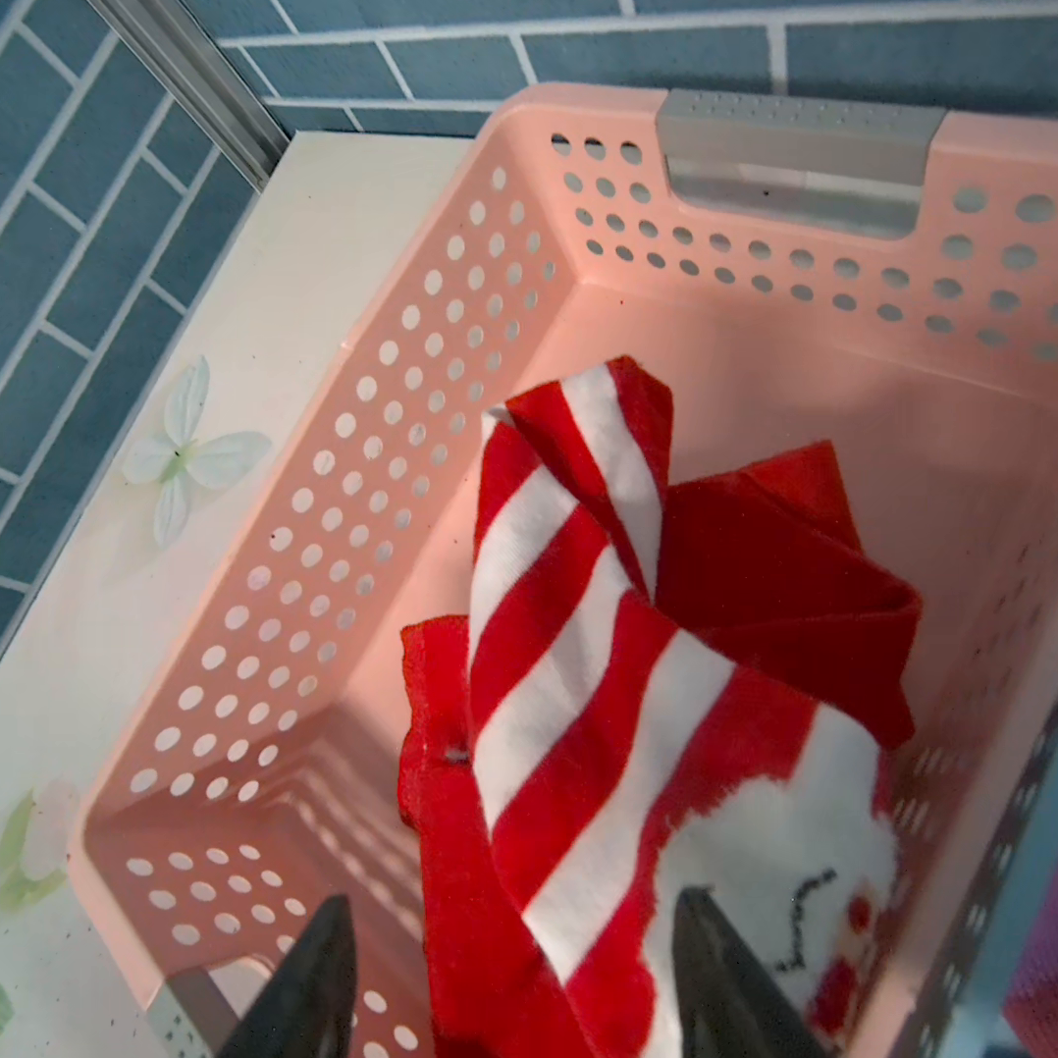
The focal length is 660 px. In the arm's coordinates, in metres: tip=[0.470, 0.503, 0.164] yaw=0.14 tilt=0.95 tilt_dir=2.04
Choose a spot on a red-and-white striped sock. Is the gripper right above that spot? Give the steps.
Red-and-white striped sock: at (574, 645)
Going straight down, the gripper lands at: (557, 908)
Offset right in the image: about 0.001 m
Offset up in the image: about 0.046 m
Image right, in the arm's axes = (cos(yaw), sin(yaw)) = (cos(0.14), sin(0.14)) = (0.990, 0.140)
Image up, in the arm's axes = (-sin(yaw), cos(yaw)) = (-0.140, 0.990)
Move = offset right * image right + offset up * image up = 0.001 * (0.990, 0.140) + 0.046 * (-0.140, 0.990) = (-0.005, 0.046) m
Target = tip + move = (0.470, 0.503) + (-0.005, 0.046) = (0.465, 0.549) m
Length of the move = sqrt((-0.005)^2 + 0.046^2) = 0.046 m
Lined up (within 0.02 m)? 0.046 >= 0.02, so no
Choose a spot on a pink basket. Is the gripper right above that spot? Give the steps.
Pink basket: at (412, 358)
Going straight down, the gripper lands at: (557, 908)
Offset right in the image: about -0.069 m
Offset up in the image: about 0.165 m
Image right, in the arm's axes = (cos(yaw), sin(yaw)) = (cos(0.14), sin(0.14)) = (0.990, 0.140)
Image up, in the arm's axes = (-sin(yaw), cos(yaw)) = (-0.140, 0.990)
Move = offset right * image right + offset up * image up = -0.069 * (0.990, 0.140) + 0.165 * (-0.140, 0.990) = (-0.091, 0.154) m
Target = tip + move = (0.470, 0.503) + (-0.091, 0.154) = (0.379, 0.657) m
Length of the move = sqrt((-0.091)^2 + 0.154^2) = 0.179 m
Lined up (within 0.02 m)? 0.179 >= 0.02, so no
